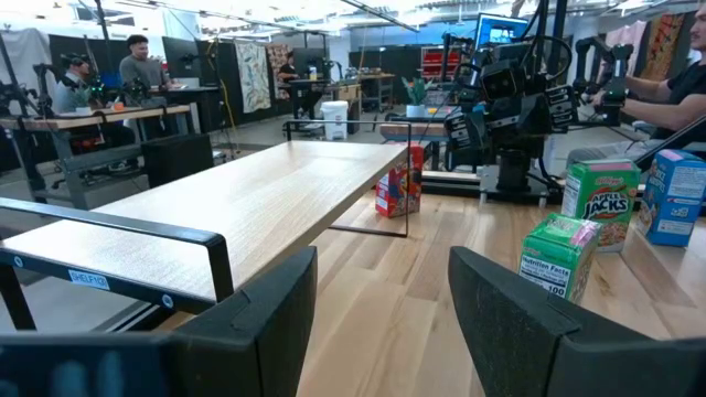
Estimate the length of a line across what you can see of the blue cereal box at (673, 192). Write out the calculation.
Physical span ~ 13.2 cm
Endpoints: (660, 244), (684, 152)
Apparent span = sqrt((684 - 660)**2 + (244 - 152)**2) = 95 px
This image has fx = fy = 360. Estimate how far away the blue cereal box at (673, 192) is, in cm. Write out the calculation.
Distance from the camera = focal length * physical span / apparent span = 360 * 13.2 / 95 = 50.0 cm
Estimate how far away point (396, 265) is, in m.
0.488
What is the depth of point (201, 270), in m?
0.199
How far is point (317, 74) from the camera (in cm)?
408.6
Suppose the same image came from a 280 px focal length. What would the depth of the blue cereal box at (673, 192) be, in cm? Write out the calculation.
Distance from the camera = focal length * physical span / apparent span = 280 * 13.2 / 95 = 38.9 cm
